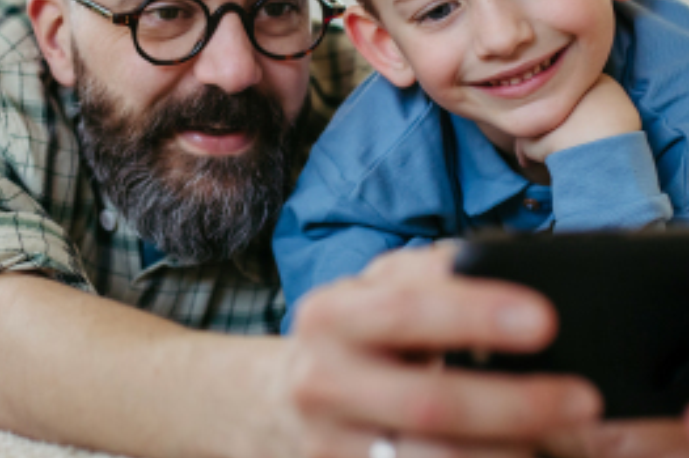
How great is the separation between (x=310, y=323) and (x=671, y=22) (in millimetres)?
582

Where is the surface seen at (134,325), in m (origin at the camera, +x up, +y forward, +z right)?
(-0.06, 0.69, -0.13)

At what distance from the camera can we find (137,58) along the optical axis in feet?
3.10

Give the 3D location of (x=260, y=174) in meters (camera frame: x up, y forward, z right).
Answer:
(0.05, 0.97, -0.07)

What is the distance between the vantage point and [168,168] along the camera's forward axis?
0.96 metres

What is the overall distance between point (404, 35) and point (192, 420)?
0.39 m

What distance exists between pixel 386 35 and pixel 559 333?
48 centimetres

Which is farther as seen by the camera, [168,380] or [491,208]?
[491,208]

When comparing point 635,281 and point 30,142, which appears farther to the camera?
point 30,142

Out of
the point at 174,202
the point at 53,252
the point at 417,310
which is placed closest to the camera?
the point at 417,310

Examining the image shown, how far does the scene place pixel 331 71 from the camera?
127 cm

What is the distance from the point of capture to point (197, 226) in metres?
0.98

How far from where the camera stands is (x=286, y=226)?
37.6 inches

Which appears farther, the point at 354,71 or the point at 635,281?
the point at 354,71

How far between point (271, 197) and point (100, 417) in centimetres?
36

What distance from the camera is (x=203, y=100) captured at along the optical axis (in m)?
0.94

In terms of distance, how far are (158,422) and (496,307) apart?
257 millimetres

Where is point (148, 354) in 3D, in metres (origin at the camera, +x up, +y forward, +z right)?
(-0.07, 0.65, -0.11)

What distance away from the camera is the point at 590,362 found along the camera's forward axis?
1.79ft

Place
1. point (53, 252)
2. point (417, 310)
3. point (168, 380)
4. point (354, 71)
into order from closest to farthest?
point (417, 310) < point (168, 380) < point (53, 252) < point (354, 71)

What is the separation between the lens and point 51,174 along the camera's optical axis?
100 centimetres

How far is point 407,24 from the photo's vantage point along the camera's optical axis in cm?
89

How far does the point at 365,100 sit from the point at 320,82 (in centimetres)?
28
